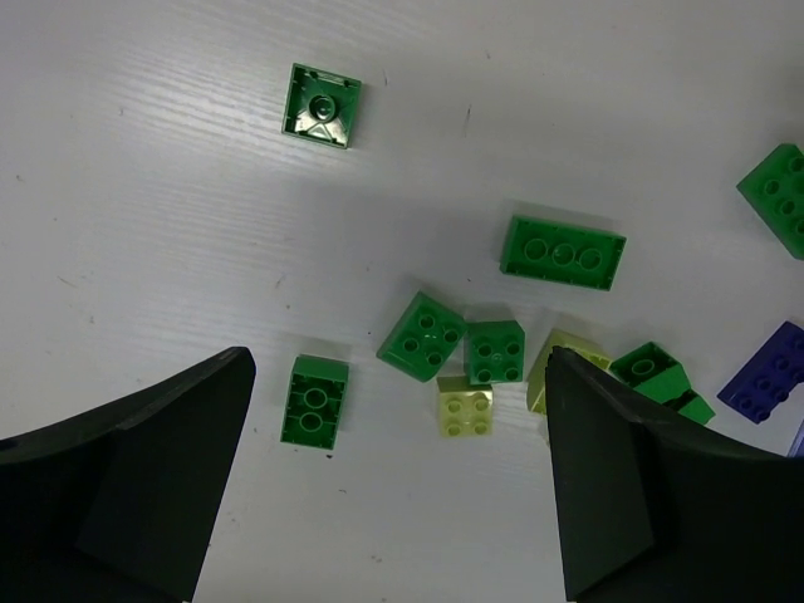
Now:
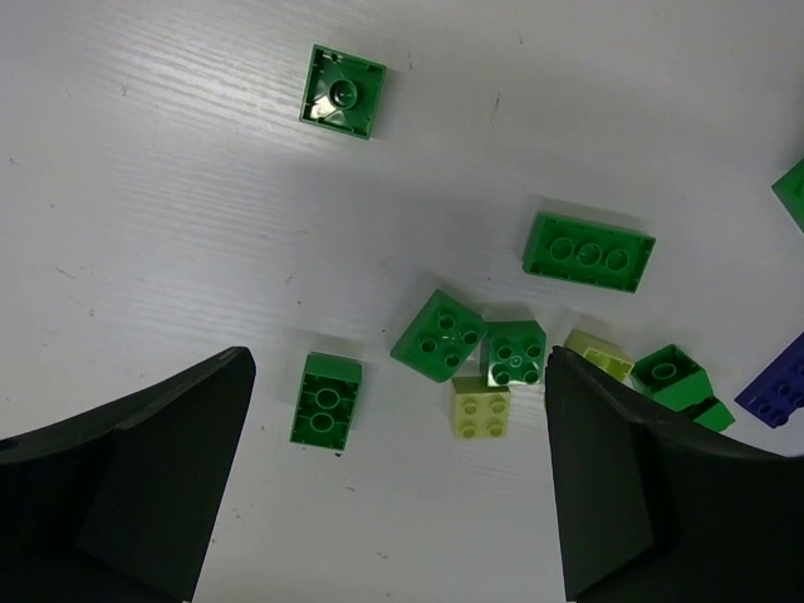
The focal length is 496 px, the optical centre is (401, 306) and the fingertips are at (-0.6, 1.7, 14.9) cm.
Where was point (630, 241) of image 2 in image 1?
[601, 241]
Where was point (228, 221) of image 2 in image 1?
[219, 230]
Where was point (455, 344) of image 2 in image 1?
[436, 343]
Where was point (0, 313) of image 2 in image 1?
[5, 322]
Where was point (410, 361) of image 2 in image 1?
[395, 361]
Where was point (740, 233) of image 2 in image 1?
[710, 231]
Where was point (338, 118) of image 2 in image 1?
[319, 130]
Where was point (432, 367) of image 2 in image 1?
[416, 366]
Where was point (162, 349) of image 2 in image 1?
[159, 354]
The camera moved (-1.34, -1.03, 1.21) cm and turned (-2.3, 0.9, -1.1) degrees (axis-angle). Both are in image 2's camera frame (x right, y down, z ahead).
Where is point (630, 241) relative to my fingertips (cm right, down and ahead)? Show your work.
In image 1: (601, 241)
Lens distortion: small
Without the rotation = (601, 241) rotated by (2.3, -0.9, 1.1) degrees = (595, 225)
Parallax in x = 595 - 630 = -35 px
Pixels from centre = 595 - 401 = 194 px
Depth = (focal length * move right - pixels from centre * move ahead) / parallax = (496 * (-1.34) - 194 * 1.21) / (-35) = (-664.64 - 234.74) / (-35) = -899.38 / (-35) = 25.7 cm
Right of the camera = (x - centre x) * depth / focal length = (630 - 401) * 25.7 / 496 = 11.9 cm
Down from the camera = (y - centre y) * depth / focal length = (241 - 306) * 25.7 / 496 = -3.4 cm
Offset = (right, down, depth) - fingertips = (11.9, -3.4, 25.7) - (-0.6, 1.7, 14.9) = (12.5, -5.1, 10.8) cm
Would the fingertips close on that exact spot? no
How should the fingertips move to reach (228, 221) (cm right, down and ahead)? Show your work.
In image 1: (219, 230)
Lens distortion: small, but there's too little parallax to triangulate reliably
Depth by eye: about 25.1 cm
Right of the camera = (x - centre x) * depth / focal length = (228 - 401) * 25.1 / 496 = -8.8 cm
Down from the camera = (y - centre y) * depth / focal length = (221 - 306) * 25.1 / 496 = -4.3 cm
Offset = (right, down, depth) - fingertips = (-8.8, -4.3, 25.1) - (-0.6, 1.7, 14.9) = (-8.2, -6.0, 10.2) cm
Would the fingertips close on that exact spot? no
